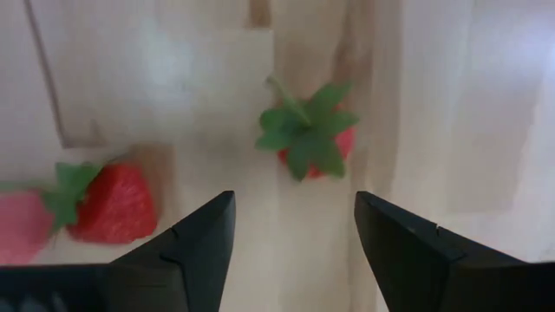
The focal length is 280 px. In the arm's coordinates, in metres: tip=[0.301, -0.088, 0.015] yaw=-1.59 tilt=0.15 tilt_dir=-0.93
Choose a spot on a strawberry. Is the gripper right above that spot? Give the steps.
Strawberry: at (310, 143)
Going straight down, the gripper lands at: (293, 181)
Offset right in the picture ≈ 0.007 m
Offset up in the picture ≈ 0.019 m
Picture right, in the arm's axes = (cos(yaw), sin(yaw)) = (cos(-1.59), sin(-1.59)) = (-0.019, -1.000)
Picture up, in the arm's axes = (-sin(yaw), cos(yaw)) = (1.000, -0.019)
Move = offset right · picture right + offset up · picture up = 0.007 · (-0.019, -1.000) + 0.019 · (1.000, -0.019) = (0.019, -0.007) m
Target = tip + move = (0.301, -0.088) + (0.019, -0.007) = (0.320, -0.095) m
Length of the move = √(0.019² + (-0.007)²) = 0.02025 m
Lined up (within 0.02 m)? 0.02025 ≥ 0.02, so no
